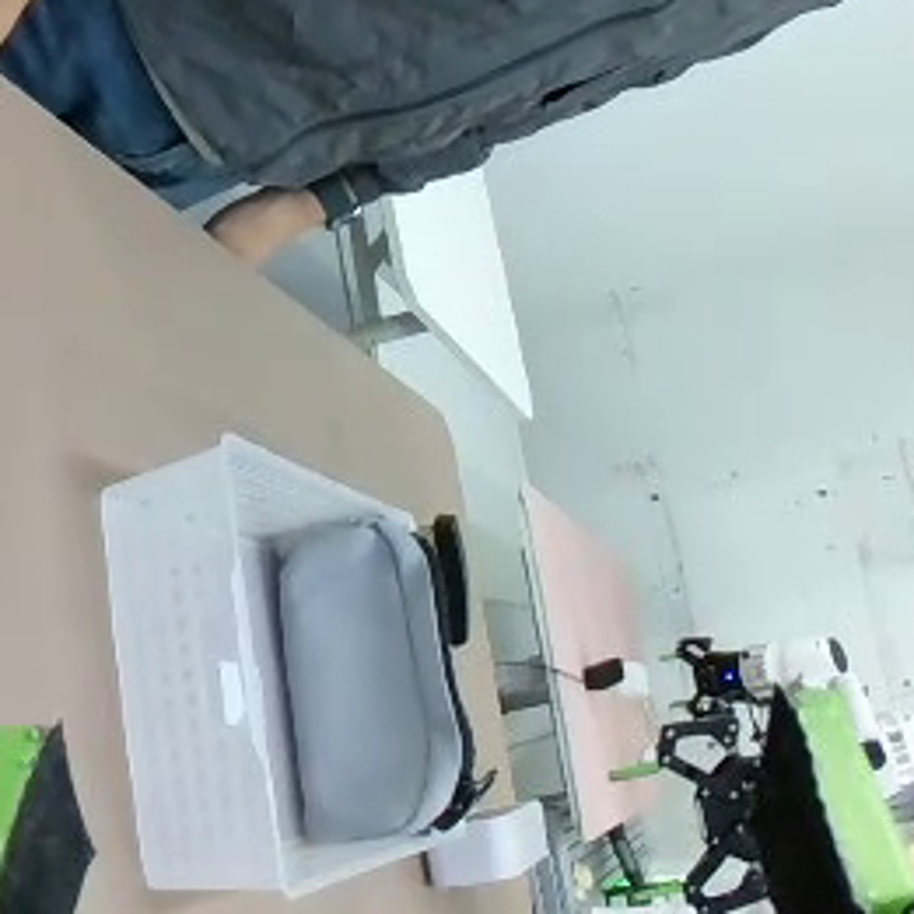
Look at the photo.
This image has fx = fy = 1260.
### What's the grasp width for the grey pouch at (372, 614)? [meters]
0.094 m

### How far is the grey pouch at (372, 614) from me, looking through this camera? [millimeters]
719 mm

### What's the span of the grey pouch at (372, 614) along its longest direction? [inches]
7.2 in

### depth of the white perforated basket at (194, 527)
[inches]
22.6 in

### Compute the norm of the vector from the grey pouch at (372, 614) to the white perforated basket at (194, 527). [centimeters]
18.1 cm

